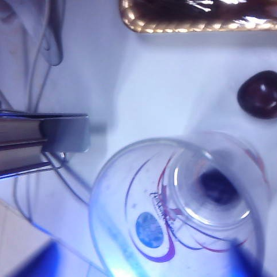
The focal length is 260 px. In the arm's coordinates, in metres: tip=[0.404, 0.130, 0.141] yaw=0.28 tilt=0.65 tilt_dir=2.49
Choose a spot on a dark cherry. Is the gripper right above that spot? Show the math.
Dark cherry: pixel (218, 187)
Where the gripper would land: (216, 185)
Offset right in the image ~ 0.002 m
Offset up in the image ~ -0.002 m
Image right, in the arm's axes = (cos(yaw), sin(yaw)) = (cos(0.28), sin(0.28)) = (0.961, 0.276)
Image up, in the arm's axes = (-sin(yaw), cos(yaw)) = (-0.276, 0.961)
Move = offset right * image right + offset up * image up = 0.002 * (0.961, 0.276) + (-0.002) * (-0.276, 0.961) = (0.002, -0.001) m
Goal = tip + move = (0.404, 0.130) + (0.002, -0.001) = (0.406, 0.129) m
Distance to move = sqrt(0.002**2 + (-0.001)**2) = 0.002 m
Lined up (within 0.02 m)? 0.002 < 0.02, so yes
